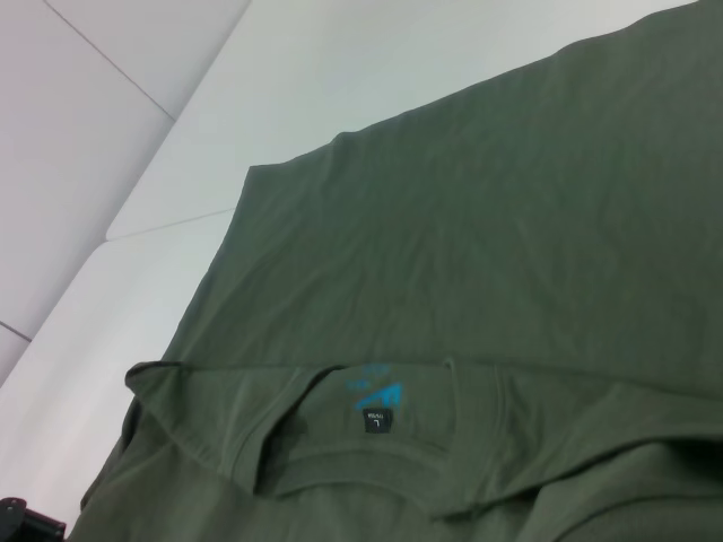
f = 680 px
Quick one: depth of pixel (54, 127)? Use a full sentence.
From where the picture was taken, pixel (54, 127) is about 93.1cm away.

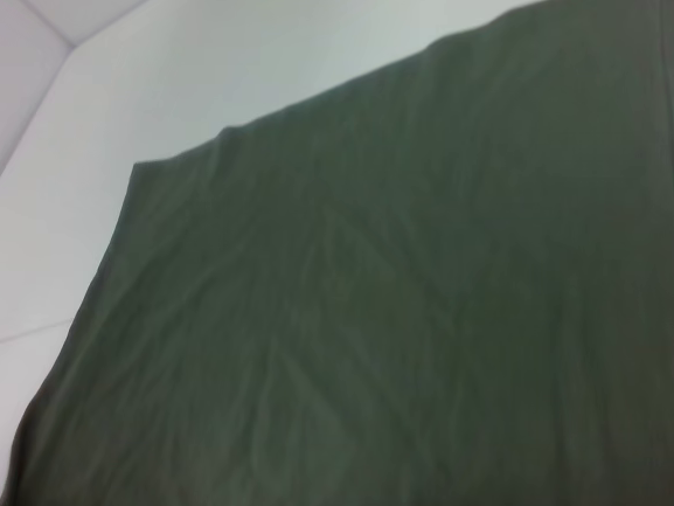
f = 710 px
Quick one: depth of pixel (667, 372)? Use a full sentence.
From where the picture was taken, pixel (667, 372) is about 29.4cm away.

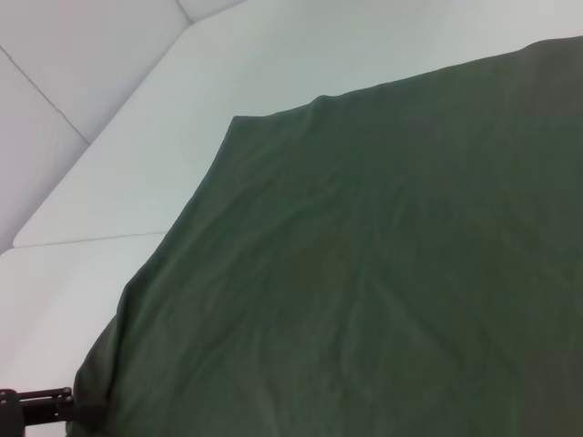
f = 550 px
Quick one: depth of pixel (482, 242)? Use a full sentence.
From where the picture was taken, pixel (482, 242) is about 35.9cm away.

